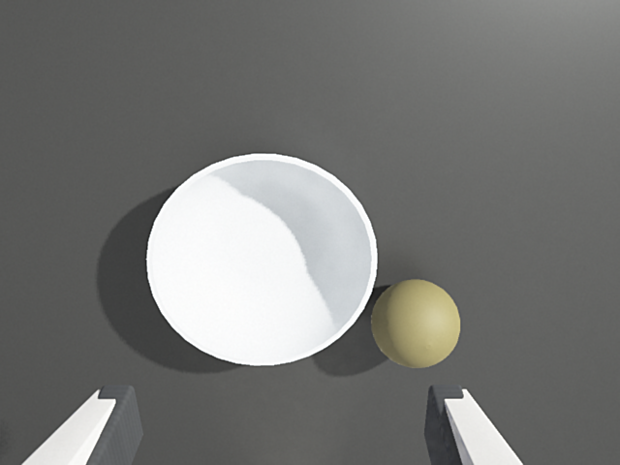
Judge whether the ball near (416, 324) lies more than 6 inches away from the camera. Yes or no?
yes

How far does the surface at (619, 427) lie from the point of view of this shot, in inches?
about 16.7 inches

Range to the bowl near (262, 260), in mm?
about 342 millimetres

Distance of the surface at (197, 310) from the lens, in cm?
about 32.8 centimetres

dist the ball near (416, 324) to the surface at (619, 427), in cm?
about 24.2 centimetres

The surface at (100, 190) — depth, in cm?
about 32.0 centimetres

